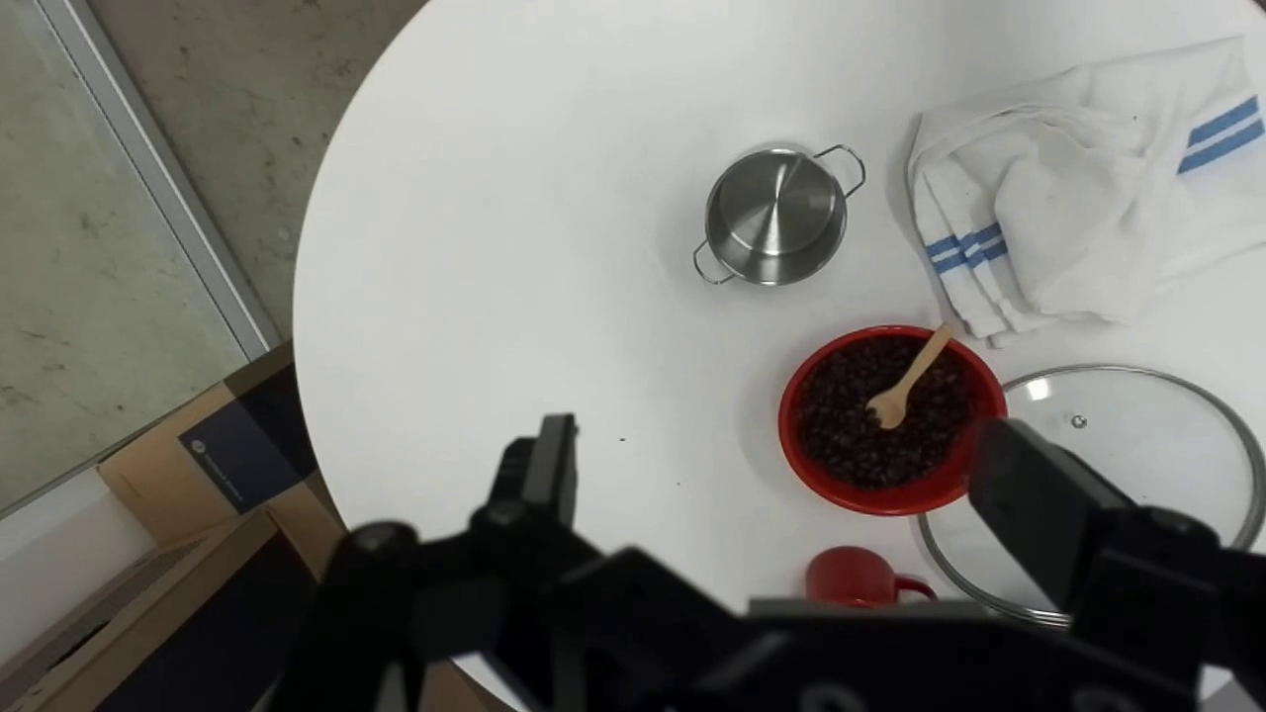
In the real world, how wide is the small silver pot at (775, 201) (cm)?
10.0 centimetres
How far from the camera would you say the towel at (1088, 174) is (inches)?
18.1 inches
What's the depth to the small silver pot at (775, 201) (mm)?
525 millimetres
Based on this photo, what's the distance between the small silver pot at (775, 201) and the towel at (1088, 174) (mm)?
196 millimetres
